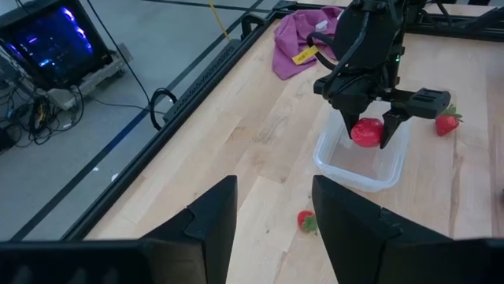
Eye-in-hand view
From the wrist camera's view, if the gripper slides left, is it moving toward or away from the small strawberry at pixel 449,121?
Away from
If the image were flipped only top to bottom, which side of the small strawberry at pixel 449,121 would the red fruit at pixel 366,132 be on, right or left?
Left
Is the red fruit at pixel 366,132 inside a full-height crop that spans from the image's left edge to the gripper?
No
